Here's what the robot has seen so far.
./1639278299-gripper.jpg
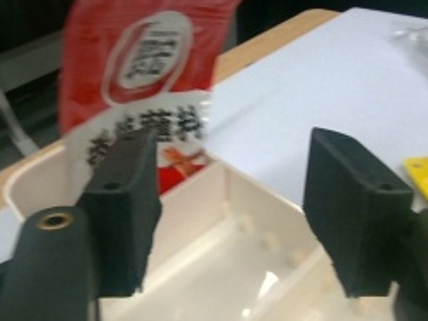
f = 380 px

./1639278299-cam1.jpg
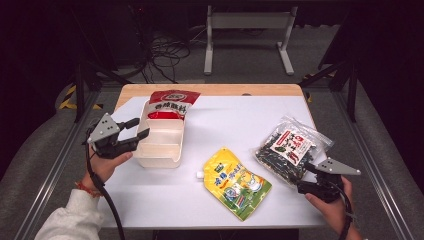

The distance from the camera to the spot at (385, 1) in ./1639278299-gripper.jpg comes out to seventy-seven centimetres.
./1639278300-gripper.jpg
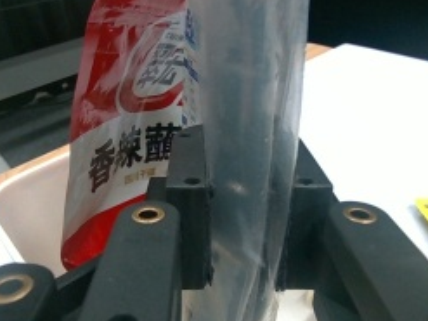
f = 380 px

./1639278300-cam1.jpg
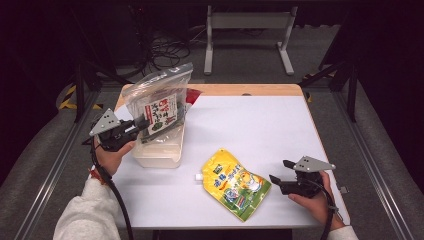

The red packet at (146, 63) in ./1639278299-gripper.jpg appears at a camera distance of twenty-four centimetres.
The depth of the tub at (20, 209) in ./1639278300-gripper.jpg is twenty-two centimetres.
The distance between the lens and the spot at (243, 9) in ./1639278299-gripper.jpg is one hundred sixty-eight centimetres.
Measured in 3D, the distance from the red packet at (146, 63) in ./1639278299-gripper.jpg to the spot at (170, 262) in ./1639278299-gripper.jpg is fifteen centimetres.
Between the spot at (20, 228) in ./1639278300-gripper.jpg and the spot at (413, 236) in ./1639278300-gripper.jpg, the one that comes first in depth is the spot at (20, 228) in ./1639278300-gripper.jpg.
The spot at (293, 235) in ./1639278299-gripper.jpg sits twenty-six centimetres from the camera.
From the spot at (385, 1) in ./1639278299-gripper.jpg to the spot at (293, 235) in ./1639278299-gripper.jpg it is seventy centimetres.
